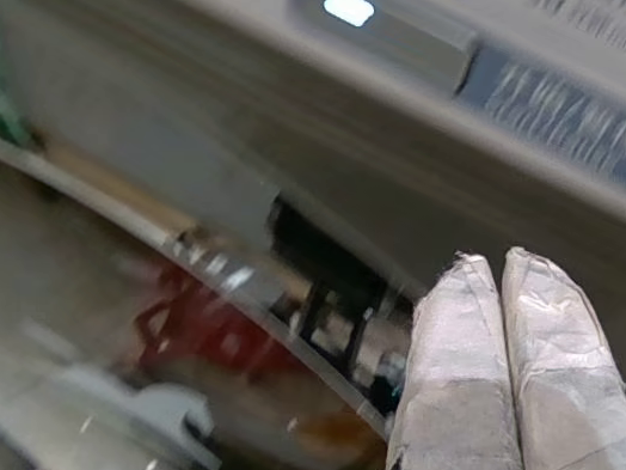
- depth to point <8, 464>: 544 millimeters
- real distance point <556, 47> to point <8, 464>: 526 millimeters
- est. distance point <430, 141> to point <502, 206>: 16 millimeters
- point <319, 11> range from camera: 124 millimeters
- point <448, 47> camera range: 117 millimeters
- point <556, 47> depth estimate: 110 millimeters
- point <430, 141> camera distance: 128 millimeters
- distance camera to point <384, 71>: 124 millimeters
